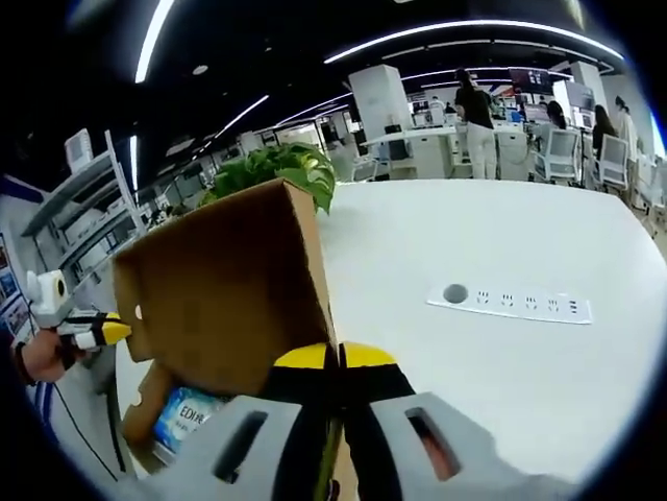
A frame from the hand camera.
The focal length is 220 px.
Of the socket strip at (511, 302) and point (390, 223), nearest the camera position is the socket strip at (511, 302).
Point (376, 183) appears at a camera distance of 883 millimetres.
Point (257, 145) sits 5470 millimetres from the camera.
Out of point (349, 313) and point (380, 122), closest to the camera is point (349, 313).
